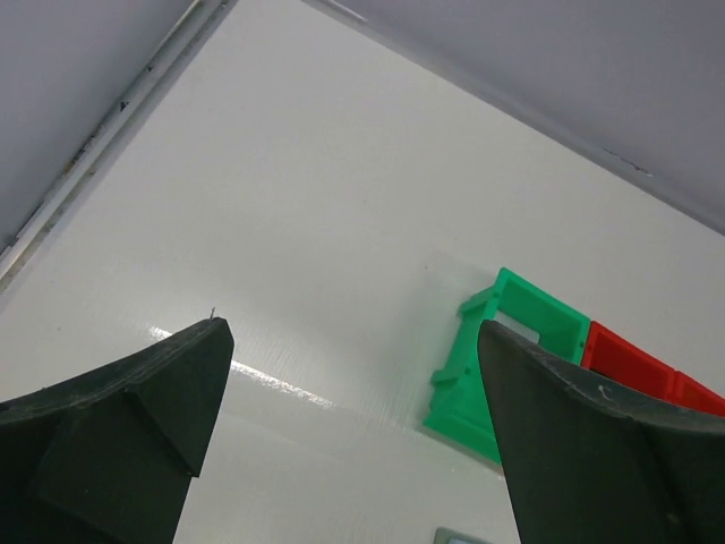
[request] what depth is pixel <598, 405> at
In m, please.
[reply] 0.074 m
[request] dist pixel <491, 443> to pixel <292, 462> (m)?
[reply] 0.201 m
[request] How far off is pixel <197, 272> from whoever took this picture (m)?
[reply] 0.470 m
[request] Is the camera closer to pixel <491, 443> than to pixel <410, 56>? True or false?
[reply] true
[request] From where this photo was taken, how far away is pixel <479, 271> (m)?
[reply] 0.561 m
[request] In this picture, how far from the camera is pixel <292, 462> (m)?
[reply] 0.434 m
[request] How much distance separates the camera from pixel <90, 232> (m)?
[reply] 0.456 m
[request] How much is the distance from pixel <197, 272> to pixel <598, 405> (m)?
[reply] 0.453 m
